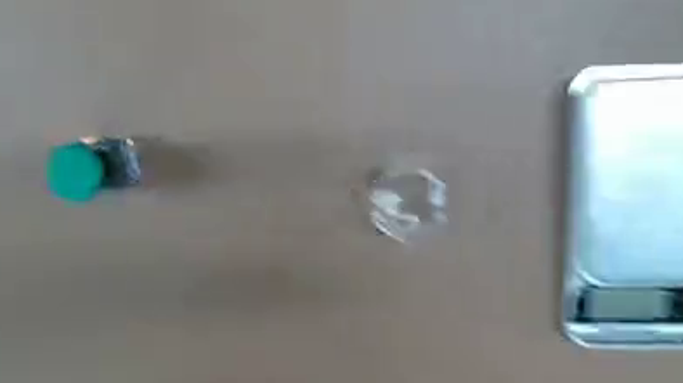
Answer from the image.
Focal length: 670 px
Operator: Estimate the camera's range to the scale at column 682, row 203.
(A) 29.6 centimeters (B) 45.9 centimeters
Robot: B
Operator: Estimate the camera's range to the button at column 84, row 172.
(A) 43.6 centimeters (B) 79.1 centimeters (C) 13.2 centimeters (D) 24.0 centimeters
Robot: A
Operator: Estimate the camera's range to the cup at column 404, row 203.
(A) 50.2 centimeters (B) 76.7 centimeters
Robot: A
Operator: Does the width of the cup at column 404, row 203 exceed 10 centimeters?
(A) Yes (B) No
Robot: B
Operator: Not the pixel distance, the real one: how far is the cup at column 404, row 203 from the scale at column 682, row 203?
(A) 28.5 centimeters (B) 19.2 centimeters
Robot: B
